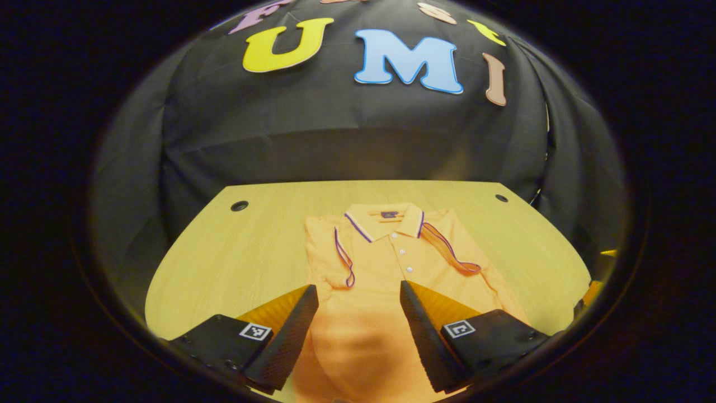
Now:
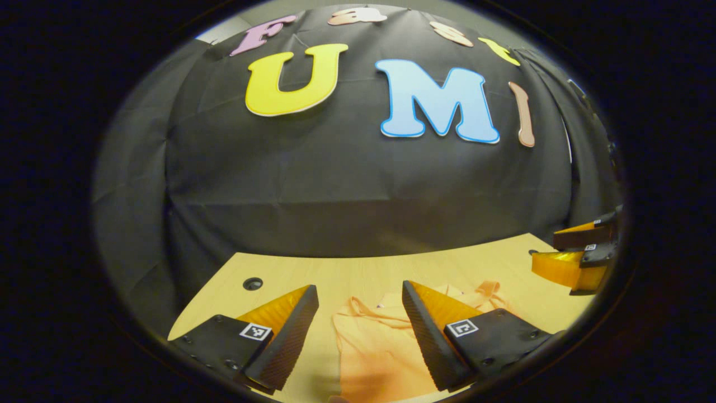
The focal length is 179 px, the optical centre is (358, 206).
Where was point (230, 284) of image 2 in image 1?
[220, 208]
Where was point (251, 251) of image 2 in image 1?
[239, 182]
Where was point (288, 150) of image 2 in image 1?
[277, 95]
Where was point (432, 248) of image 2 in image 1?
[399, 177]
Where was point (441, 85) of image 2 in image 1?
[411, 48]
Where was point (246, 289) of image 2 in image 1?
[233, 211]
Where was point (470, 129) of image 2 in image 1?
[434, 81]
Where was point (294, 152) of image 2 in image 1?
[282, 96]
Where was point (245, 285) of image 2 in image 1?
[232, 209]
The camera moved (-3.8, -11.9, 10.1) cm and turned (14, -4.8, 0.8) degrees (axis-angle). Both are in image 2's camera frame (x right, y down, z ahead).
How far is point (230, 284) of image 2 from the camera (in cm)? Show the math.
In image 1: (220, 208)
Lens distortion: too large to triangulate
Depth by eye ~ 35.4 cm
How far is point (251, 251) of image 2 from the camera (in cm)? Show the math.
In image 1: (239, 182)
Lens distortion: too large to triangulate
Depth by eye ~ 53.3 cm
